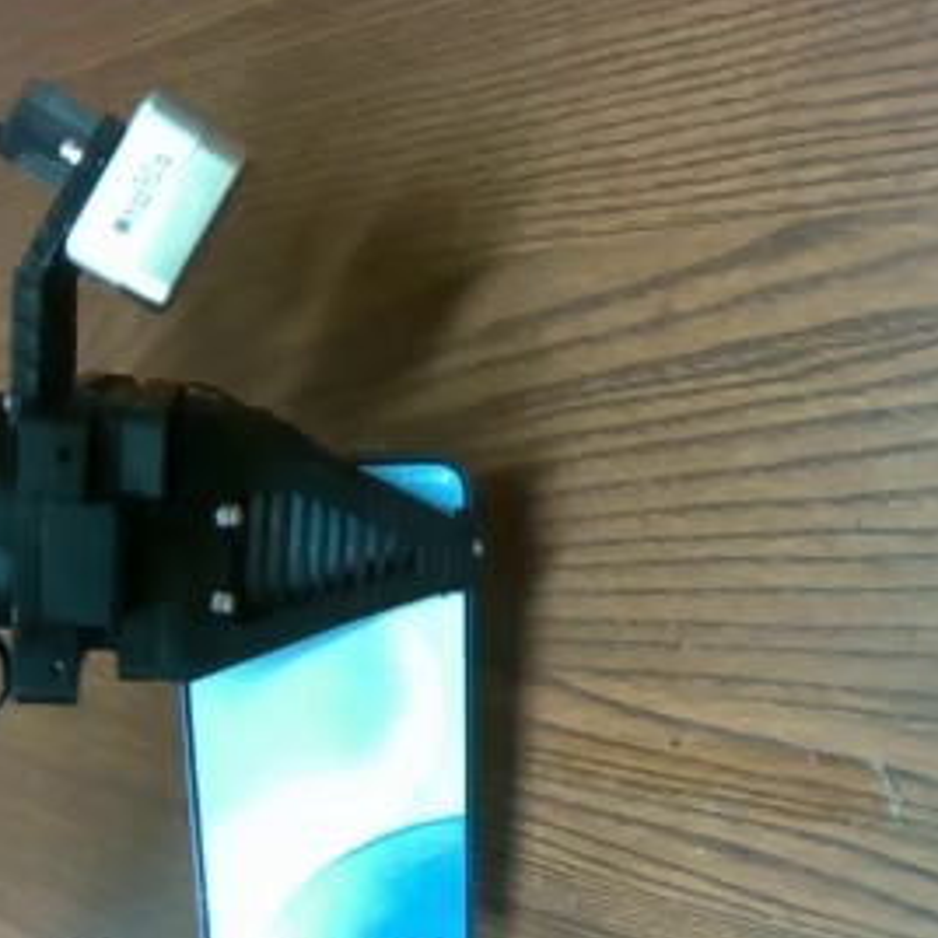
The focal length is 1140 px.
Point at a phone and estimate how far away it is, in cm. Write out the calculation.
Pixel: (327, 726)
Edge pixels: (194, 815), (473, 790)
Size in pixels = √((473 - 194)² + (815 - 790)²) = 280 px
Physical size ≈ 7.4 cm
Depth = focal length · physical size / size in pixels = 1140 · 7.4 / 280 = 30.1 cm
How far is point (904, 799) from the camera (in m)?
0.276
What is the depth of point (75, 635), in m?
0.244
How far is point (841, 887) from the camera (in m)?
0.289
